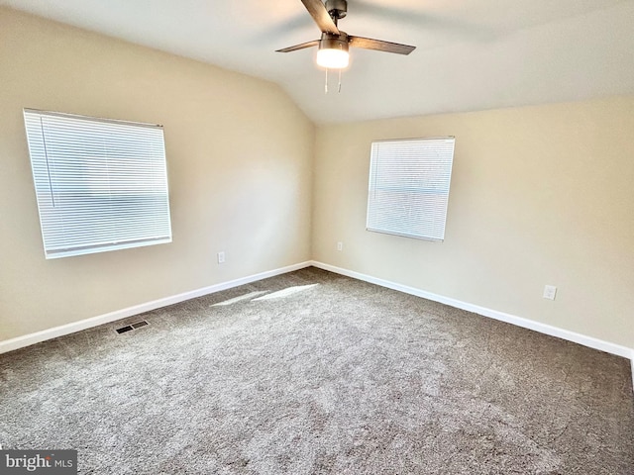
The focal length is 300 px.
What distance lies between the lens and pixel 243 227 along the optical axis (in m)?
3.71

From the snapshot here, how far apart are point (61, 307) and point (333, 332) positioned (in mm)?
2292

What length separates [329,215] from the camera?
439 centimetres

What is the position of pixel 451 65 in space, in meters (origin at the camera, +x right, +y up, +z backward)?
(1.13, 1.45, -2.57)

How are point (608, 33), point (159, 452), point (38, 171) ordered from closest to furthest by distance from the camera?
1. point (159, 452)
2. point (608, 33)
3. point (38, 171)

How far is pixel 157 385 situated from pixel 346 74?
3.15 m

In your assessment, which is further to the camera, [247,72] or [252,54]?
[247,72]

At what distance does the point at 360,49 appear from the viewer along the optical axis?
261cm

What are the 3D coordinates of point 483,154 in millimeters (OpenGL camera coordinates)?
(1627, 806, -2965)

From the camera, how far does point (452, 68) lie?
8.48 feet

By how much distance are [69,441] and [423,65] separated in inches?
140

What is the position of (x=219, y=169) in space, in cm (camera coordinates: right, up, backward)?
(-107, 75, -335)

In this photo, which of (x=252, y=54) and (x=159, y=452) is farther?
(x=252, y=54)

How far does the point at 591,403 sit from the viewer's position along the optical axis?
193 centimetres

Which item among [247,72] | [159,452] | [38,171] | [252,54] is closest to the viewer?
[159,452]

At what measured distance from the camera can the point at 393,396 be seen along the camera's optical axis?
195 centimetres

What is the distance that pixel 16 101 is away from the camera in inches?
84.7

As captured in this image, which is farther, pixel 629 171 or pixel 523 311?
pixel 523 311

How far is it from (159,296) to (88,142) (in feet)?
5.04

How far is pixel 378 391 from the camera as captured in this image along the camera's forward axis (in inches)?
78.5

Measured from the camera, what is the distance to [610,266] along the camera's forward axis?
245cm

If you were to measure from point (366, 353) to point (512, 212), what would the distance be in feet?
6.28

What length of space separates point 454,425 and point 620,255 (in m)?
1.98
